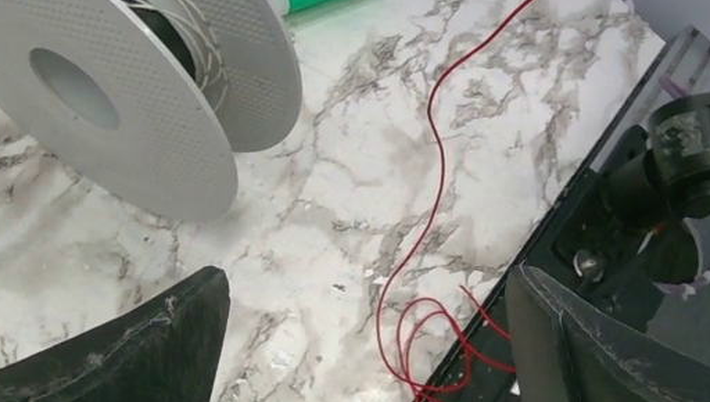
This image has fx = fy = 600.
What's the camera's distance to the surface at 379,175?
48.7cm

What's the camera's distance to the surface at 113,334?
10.0cm

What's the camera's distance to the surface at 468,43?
57.9cm

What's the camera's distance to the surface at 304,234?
44.5cm

